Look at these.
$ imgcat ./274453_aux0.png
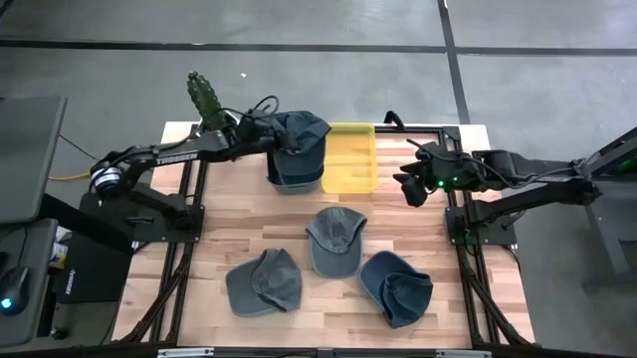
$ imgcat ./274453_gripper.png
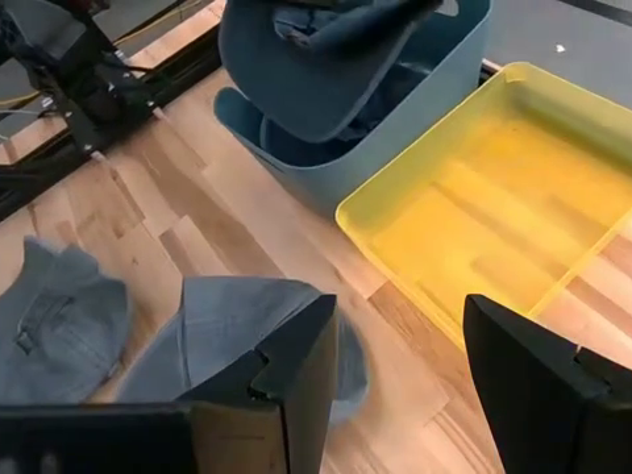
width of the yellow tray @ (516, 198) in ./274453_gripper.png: 10.0 in.
